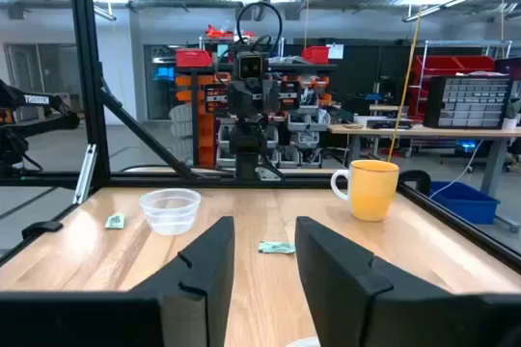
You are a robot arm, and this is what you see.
> what's the in-plane offset to the green packet at [268, 246] from the tool tip's line
I need it in centimeters.
right by 4.4 centimetres and down by 21.8 centimetres
> If we only count the gripper's forward direction, how far is the green packet at [268, 246] from the fingertips? I need it in centimeters.
approx. 31.9 centimetres
